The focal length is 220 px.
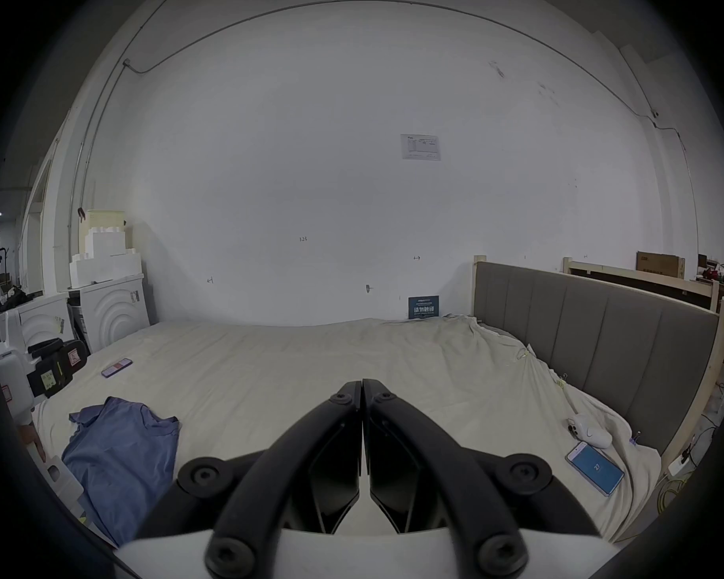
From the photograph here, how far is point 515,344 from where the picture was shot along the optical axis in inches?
26.13

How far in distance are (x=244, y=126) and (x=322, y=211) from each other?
0.80 m

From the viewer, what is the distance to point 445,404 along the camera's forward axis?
1.602 feet

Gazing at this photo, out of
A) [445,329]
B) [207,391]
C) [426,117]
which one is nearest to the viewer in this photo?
[207,391]

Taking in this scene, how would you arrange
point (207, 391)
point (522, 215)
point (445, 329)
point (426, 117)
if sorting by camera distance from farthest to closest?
point (522, 215) > point (426, 117) > point (445, 329) > point (207, 391)

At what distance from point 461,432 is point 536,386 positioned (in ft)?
0.88

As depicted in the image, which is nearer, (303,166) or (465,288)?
(303,166)

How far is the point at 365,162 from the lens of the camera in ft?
3.59

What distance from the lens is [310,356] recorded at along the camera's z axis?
79.8 centimetres

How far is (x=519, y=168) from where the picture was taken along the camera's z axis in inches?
42.50

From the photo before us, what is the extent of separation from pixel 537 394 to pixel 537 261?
1.14 metres

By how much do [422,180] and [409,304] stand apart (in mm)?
695

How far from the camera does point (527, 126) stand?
3.318 ft

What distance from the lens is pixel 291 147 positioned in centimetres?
106.8

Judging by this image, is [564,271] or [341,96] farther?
[564,271]

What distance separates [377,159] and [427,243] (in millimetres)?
541

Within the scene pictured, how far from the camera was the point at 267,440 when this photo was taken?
1.293ft

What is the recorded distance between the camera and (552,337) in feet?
1.69

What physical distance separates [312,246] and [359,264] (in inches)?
10.80

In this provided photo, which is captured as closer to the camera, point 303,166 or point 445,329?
point 445,329

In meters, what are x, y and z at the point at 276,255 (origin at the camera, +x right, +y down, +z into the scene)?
(-0.472, -0.187, 1.182)

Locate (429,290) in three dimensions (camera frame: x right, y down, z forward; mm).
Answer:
(378, 7, 1220)

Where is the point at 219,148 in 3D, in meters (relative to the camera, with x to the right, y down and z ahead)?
(-0.910, -0.882, 1.050)
